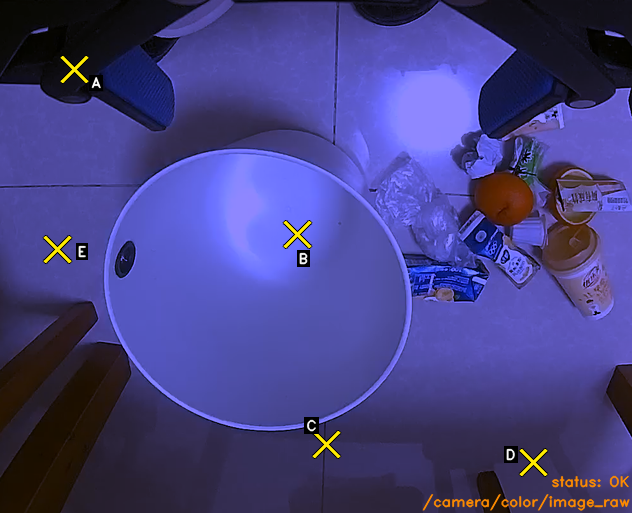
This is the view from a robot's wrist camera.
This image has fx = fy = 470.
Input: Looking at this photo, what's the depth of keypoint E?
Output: The camera is 0.609 m from keypoint E.
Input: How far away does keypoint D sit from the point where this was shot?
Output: Its depth is about 0.721 m.
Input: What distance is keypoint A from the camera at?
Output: The depth is 0.072 m.
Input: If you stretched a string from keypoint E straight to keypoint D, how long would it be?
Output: roughly 0.863 m
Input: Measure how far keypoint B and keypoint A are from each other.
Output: approx 0.427 m
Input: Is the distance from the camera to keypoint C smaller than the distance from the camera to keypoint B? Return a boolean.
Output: false
